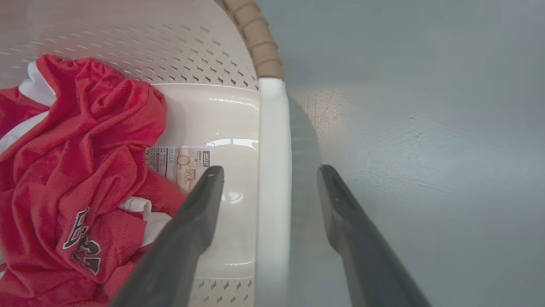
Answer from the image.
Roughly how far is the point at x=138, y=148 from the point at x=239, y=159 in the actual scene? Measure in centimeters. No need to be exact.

8 centimeters.

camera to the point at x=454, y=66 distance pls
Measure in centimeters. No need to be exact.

21 centimeters.

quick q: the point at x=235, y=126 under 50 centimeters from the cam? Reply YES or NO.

YES.

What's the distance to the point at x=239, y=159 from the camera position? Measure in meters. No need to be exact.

0.24 meters.

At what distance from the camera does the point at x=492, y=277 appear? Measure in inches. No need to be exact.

8 inches.

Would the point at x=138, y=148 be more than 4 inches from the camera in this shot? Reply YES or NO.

YES.

